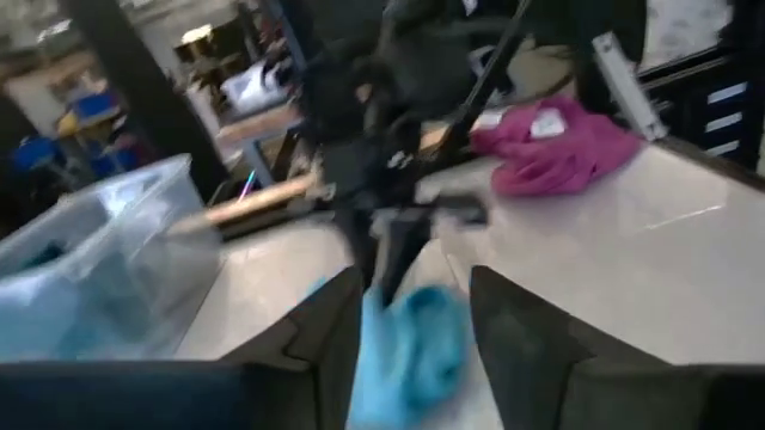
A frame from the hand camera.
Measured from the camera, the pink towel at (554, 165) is 0.402 metres away.
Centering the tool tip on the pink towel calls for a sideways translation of 0.164 metres to the right.
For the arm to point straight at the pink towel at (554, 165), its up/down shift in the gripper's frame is 0.030 metres down.
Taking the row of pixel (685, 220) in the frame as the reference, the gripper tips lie below it.
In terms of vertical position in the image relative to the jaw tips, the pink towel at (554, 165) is further up.
